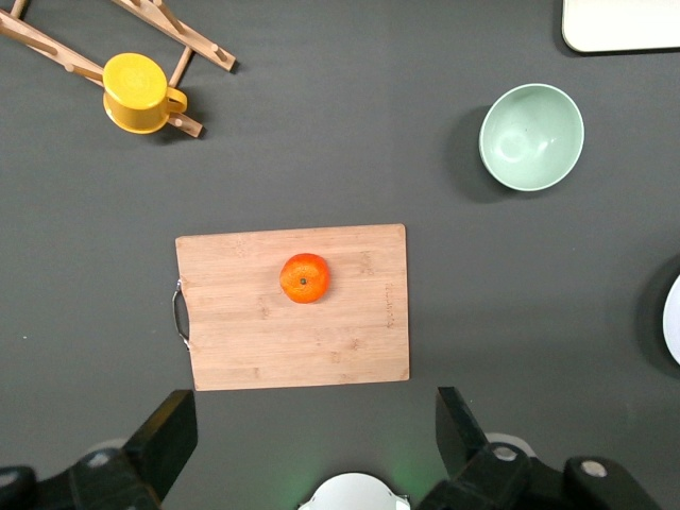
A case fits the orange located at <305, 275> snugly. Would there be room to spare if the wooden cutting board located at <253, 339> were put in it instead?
No.
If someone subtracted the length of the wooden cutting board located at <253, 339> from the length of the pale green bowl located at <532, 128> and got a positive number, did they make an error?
Yes.
